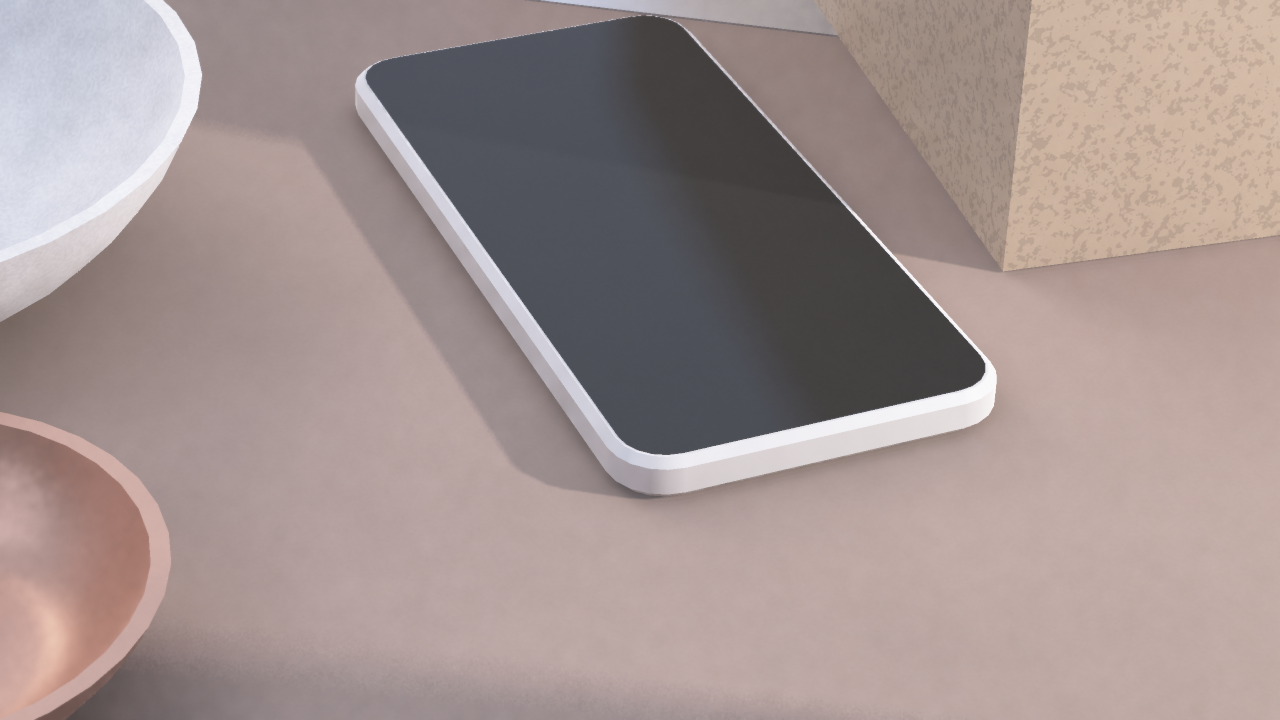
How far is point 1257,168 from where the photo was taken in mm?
575

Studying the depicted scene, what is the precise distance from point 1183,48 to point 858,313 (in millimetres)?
76

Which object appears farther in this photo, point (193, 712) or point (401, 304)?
point (401, 304)

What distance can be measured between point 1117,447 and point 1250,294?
58mm

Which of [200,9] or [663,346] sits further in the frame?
[200,9]

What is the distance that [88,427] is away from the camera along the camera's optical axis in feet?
1.720

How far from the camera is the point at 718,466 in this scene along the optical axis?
0.510 m

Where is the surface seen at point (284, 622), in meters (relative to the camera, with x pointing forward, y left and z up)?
(0.482, 0.055, -0.041)

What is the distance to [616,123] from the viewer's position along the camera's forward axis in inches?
23.54

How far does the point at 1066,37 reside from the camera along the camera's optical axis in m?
0.547

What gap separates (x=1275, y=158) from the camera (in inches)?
22.63

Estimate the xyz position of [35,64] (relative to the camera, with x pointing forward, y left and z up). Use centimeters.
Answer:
(59.1, 11.5, 5.6)

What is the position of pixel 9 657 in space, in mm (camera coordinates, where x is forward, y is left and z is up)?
(467, 94, -45)

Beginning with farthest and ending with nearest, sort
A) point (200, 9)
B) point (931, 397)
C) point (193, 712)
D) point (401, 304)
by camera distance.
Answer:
point (200, 9)
point (401, 304)
point (931, 397)
point (193, 712)

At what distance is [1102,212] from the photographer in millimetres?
571

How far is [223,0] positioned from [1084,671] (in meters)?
0.265

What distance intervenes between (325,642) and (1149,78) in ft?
0.608

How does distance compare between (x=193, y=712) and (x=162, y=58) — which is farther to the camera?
(x=162, y=58)

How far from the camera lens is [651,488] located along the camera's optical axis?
1.672 feet

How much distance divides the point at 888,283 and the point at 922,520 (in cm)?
6.0

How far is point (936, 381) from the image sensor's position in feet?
1.731

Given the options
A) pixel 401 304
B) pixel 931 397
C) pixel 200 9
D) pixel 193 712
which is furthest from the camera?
pixel 200 9

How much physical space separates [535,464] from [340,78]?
138mm
